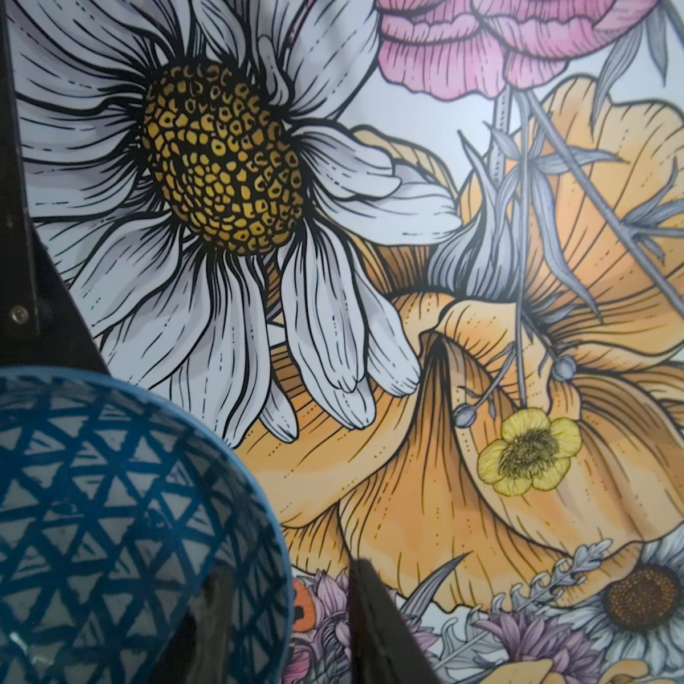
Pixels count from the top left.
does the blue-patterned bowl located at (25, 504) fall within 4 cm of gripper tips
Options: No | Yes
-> No
